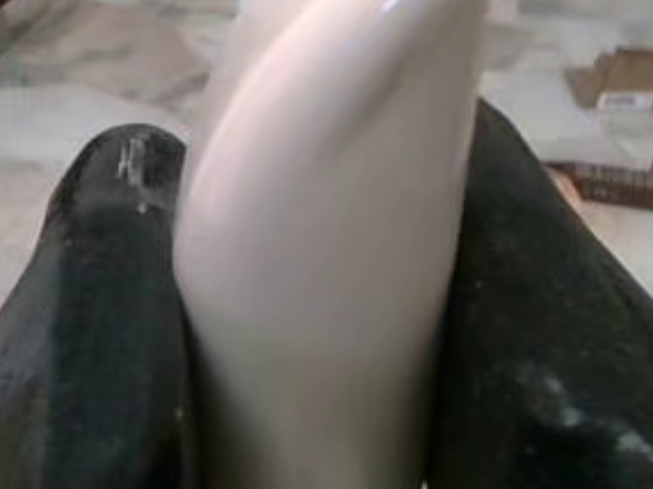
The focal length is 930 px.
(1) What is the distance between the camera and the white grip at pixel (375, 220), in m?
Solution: ~0.059 m
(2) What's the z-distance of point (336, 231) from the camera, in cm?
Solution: ~5.9 cm
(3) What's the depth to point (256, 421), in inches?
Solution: ~2.7 in
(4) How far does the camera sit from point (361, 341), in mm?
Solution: ~65 mm
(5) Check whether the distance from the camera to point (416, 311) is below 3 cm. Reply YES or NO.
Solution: NO
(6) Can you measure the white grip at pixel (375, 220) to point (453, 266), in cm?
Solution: ~0.8 cm
